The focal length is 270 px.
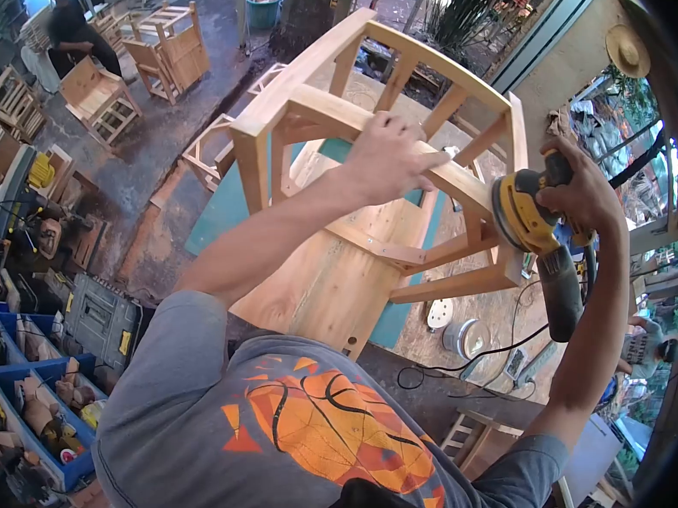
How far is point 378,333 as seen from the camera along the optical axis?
0.747 meters

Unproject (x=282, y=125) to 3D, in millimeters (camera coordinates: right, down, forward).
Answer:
(-82, -194, 361)

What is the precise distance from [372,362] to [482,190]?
63.28 inches

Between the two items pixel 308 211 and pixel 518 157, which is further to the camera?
pixel 518 157

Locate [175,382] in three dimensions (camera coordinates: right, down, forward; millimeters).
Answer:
(-129, 106, 165)

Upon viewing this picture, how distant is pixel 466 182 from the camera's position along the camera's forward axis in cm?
33.2

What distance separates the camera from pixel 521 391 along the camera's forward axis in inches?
33.49

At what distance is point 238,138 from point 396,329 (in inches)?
26.19

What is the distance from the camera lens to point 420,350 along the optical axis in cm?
80.1

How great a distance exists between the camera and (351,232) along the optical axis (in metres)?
0.693

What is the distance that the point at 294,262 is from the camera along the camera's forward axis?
0.683m

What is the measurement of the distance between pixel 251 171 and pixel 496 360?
3.473 ft

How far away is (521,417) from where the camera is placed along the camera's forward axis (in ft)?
4.744

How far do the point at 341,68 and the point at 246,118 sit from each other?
0.407 meters

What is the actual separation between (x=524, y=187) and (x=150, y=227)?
6.349ft

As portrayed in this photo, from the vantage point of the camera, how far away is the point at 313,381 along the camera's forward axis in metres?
0.333

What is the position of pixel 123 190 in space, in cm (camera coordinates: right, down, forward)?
(-157.8, -46.6, 143.0)

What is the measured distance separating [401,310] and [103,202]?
2.098 m

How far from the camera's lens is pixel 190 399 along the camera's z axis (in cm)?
16.4
